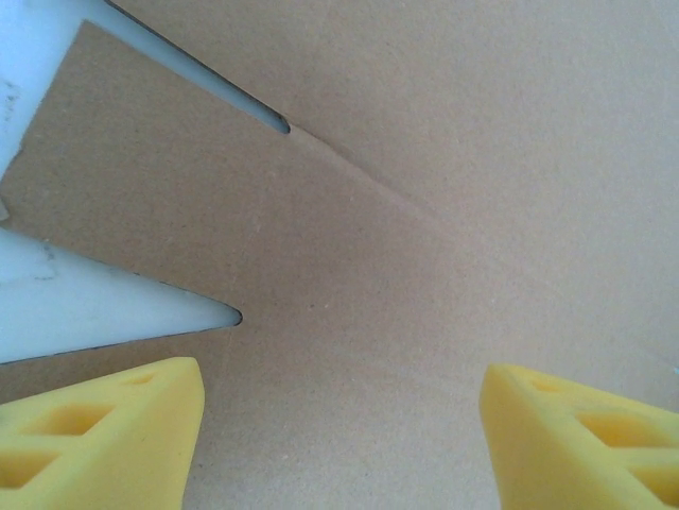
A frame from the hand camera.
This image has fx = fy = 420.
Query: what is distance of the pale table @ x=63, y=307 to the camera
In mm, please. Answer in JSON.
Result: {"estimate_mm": 83}
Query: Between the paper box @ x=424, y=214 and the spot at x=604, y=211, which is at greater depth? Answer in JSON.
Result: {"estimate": "spot at x=604, y=211"}
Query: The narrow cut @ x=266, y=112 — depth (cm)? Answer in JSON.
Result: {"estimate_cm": 10.6}
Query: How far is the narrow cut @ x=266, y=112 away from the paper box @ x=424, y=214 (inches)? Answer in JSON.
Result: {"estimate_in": 2.3}
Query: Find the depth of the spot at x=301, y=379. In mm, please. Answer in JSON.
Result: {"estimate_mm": 107}
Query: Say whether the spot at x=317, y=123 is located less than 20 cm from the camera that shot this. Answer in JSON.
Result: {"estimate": true}
